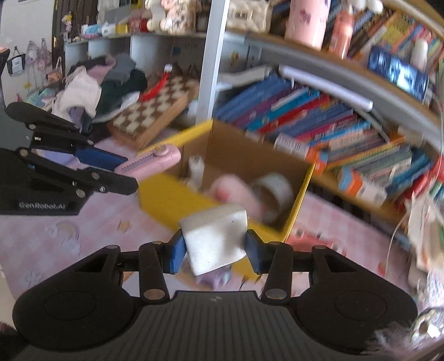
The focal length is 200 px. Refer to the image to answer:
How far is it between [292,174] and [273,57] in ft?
1.560

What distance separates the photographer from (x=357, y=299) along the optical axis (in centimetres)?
4.5

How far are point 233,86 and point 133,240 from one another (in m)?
0.499

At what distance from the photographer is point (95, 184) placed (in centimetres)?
12.8

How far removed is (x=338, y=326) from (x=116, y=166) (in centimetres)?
20.8

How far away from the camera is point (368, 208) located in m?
0.422

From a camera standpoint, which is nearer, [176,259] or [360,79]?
[176,259]

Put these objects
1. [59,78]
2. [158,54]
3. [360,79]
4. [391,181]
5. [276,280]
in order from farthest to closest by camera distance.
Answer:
[59,78] → [158,54] → [391,181] → [360,79] → [276,280]

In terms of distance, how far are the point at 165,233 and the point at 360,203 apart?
46.9 cm

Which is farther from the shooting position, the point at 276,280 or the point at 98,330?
the point at 276,280

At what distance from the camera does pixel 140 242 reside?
314 millimetres

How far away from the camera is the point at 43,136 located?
12.8cm

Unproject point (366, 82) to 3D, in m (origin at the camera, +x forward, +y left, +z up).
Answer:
(0.372, -0.384, 0.260)

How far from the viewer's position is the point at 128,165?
0.186 meters

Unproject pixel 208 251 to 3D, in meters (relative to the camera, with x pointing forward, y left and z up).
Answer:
(0.133, 0.004, -0.044)

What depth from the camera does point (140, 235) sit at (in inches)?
12.77

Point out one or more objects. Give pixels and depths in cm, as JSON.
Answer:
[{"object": "purple toy", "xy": [213, 276], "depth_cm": 25.6}, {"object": "white block", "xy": [215, 240], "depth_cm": 13.3}, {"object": "knife", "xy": [149, 164], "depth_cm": 18.9}, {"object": "tape roll", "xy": [274, 192], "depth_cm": 33.7}, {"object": "box", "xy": [163, 198], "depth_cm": 30.0}]

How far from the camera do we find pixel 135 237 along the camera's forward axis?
321 mm
